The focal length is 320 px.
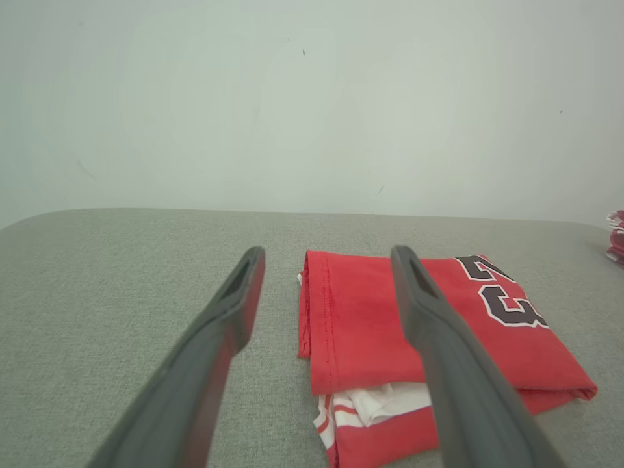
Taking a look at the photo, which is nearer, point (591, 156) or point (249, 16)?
point (249, 16)

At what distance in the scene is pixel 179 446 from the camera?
5.4 cm

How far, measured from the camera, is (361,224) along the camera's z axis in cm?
46.5

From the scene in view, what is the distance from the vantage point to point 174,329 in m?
0.260

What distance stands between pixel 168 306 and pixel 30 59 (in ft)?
1.811

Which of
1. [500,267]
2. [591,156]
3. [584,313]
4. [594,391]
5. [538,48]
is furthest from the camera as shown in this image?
[591,156]

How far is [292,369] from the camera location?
0.233m

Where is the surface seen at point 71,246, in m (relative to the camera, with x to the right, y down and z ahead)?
(-0.278, 0.014, 0.368)

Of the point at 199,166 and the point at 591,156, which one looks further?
the point at 591,156

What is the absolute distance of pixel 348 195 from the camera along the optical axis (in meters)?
0.678

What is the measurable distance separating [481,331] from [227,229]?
1.044 ft

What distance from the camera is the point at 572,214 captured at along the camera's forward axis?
0.755 meters

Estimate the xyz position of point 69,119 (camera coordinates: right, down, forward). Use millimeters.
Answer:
(-432, -204, 571)

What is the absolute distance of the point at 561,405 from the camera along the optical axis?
22.2 cm

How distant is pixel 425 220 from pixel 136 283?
1.370 ft

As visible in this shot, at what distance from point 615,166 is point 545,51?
0.356 meters

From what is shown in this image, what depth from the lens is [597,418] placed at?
0.215 metres

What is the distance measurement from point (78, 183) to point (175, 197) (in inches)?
7.05

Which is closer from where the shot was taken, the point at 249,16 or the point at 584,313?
the point at 584,313

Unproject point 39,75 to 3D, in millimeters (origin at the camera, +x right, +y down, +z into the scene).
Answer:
(-462, -270, 539)

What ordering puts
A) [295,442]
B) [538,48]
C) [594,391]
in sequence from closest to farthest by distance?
1. [295,442]
2. [594,391]
3. [538,48]

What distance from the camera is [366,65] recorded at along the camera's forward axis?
1.910 ft

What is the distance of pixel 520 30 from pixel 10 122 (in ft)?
3.104
